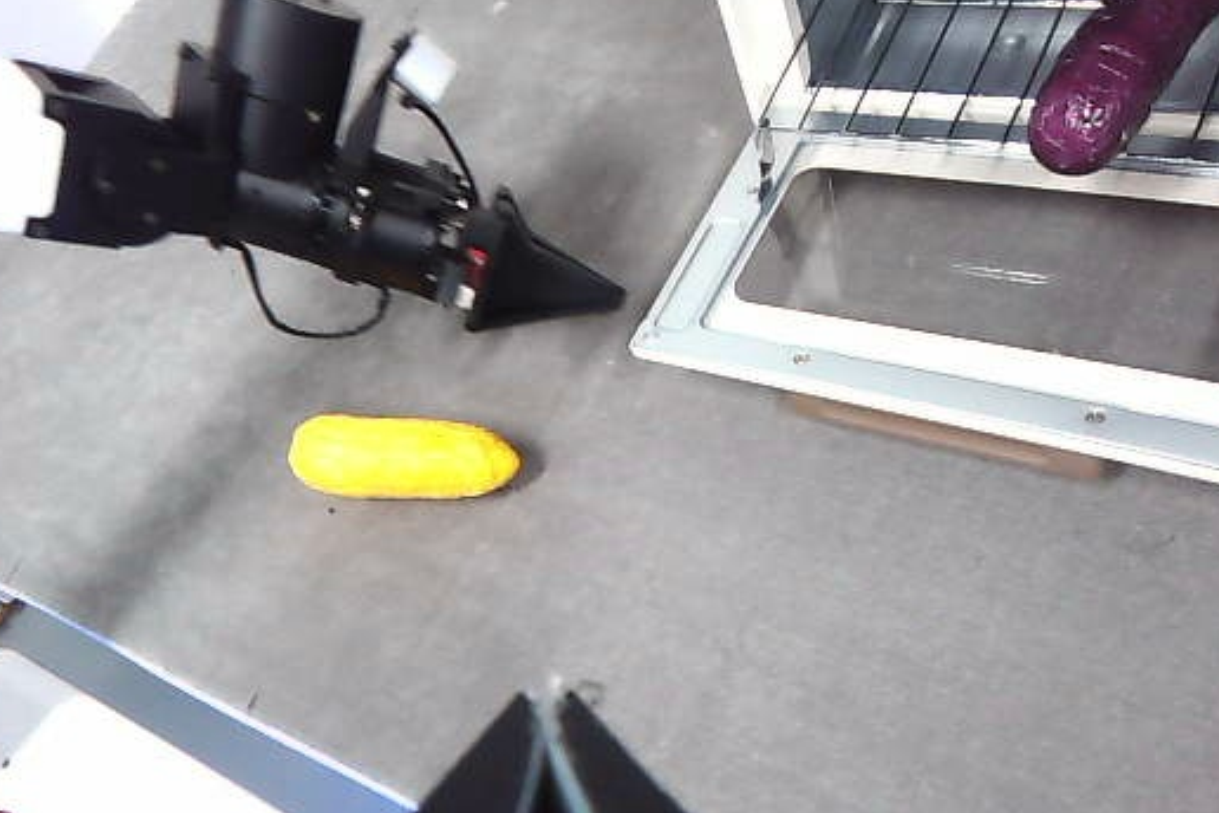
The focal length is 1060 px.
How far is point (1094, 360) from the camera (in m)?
0.47
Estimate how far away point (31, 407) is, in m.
0.73
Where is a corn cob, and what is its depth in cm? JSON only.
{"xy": [402, 454], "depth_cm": 53.6}
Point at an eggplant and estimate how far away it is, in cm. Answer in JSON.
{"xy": [1128, 60], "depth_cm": 38.7}
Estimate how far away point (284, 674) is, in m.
0.55
